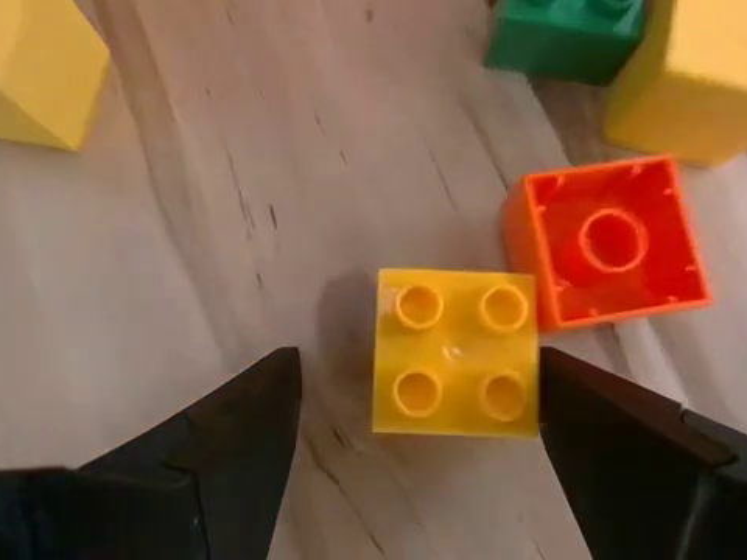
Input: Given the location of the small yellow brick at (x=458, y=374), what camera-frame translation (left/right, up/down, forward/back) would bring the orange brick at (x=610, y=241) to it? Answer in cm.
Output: left: 3.4, down: 2.6, back: 0.9
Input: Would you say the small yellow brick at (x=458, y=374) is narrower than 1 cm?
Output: No
